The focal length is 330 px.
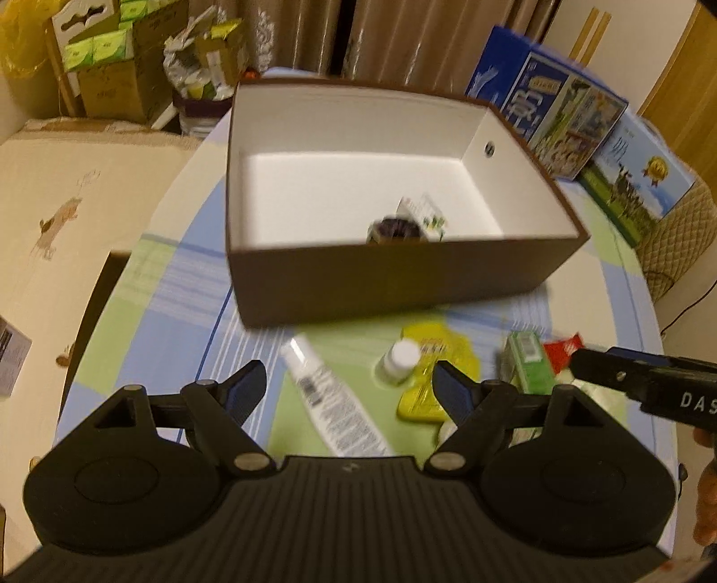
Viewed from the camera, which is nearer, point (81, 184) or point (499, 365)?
point (499, 365)

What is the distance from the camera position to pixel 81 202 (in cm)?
64.0

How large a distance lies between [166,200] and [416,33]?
1.33 m

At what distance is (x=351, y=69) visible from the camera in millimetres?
1291

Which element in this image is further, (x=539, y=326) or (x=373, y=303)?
(x=539, y=326)

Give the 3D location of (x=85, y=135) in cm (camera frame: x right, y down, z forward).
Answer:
(-88.8, -49.8, 77.2)

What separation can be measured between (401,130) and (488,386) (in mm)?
403

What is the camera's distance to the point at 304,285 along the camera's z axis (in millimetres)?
240

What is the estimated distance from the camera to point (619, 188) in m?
0.48

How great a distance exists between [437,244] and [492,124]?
297 millimetres

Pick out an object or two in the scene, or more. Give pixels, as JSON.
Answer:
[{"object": "quilted tan cushion", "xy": [672, 242]}]

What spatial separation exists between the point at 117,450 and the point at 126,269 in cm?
30.7

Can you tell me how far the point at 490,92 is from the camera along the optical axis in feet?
1.30

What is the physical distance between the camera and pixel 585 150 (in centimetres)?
47.9

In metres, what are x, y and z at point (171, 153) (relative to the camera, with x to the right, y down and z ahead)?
(-0.491, -0.358, 0.773)

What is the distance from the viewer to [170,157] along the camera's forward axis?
30.15 inches

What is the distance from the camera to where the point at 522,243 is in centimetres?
25.4

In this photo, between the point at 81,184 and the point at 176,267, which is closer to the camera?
the point at 176,267
